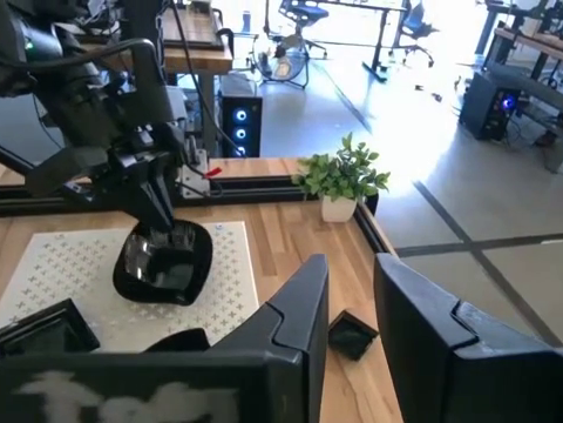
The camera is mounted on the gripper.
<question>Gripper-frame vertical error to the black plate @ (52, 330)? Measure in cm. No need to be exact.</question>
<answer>down: 15 centimeters</answer>
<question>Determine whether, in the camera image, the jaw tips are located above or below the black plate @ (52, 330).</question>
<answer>above</answer>
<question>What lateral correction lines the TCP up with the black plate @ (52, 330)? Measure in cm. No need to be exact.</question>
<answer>left: 23 centimeters</answer>
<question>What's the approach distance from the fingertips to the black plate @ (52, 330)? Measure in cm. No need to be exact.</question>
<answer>16 centimeters</answer>
